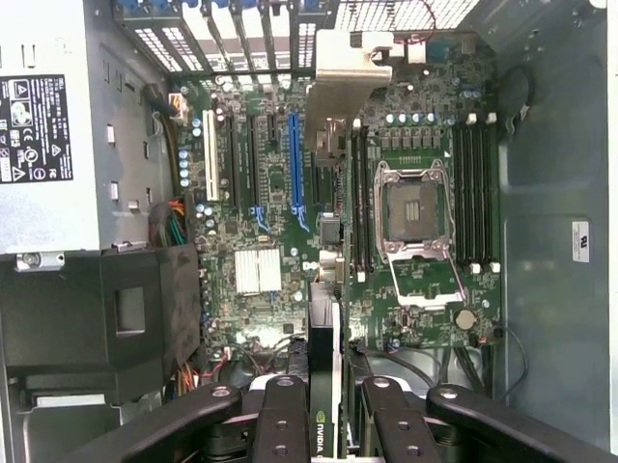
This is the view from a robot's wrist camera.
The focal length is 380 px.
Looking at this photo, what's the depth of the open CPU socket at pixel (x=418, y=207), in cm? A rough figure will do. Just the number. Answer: 38
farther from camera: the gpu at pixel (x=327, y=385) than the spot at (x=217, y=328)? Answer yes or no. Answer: no
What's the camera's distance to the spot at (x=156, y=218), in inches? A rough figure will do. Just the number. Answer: 12
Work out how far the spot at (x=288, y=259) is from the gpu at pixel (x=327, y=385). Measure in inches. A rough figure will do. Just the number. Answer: 10
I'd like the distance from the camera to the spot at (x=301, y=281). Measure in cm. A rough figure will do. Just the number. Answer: 38
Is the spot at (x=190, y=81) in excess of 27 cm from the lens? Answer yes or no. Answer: yes
